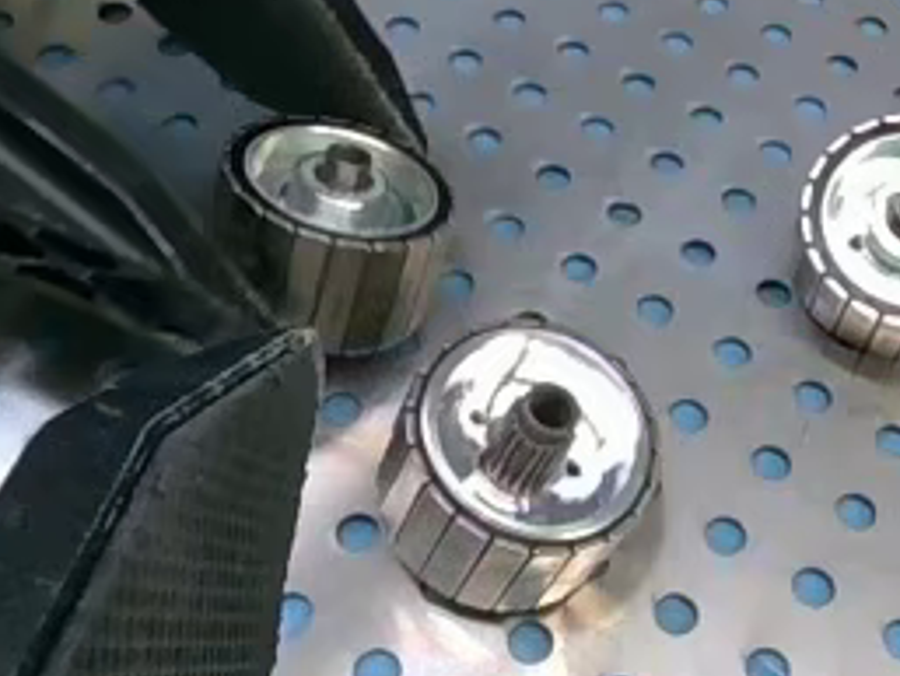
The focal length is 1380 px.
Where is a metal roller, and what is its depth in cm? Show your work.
Location: (327, 208)
Opposite edges: (218, 216), (438, 260)
Apparent span = sqrt((438 - 218)^2 + (260 - 216)^2) = 224 px
Actual span ≈ 3.2 cm
Distance = focal length * actual span / apparent span = 1380 * 3.2 / 224 = 19.7 cm
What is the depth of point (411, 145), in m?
0.22
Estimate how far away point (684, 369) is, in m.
0.23
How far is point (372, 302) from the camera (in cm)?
20.5
